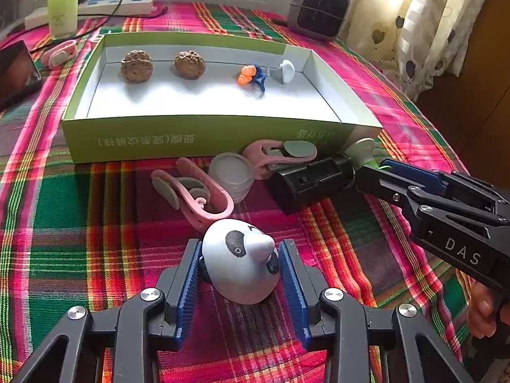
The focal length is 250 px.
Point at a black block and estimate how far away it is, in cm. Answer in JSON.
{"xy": [314, 181], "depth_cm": 15.1}
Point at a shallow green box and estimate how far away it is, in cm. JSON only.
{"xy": [199, 140], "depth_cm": 15.2}
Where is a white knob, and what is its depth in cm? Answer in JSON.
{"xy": [285, 70], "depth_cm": 24.4}
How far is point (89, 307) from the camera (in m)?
0.094
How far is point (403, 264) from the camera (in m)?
0.151
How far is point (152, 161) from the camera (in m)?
0.155
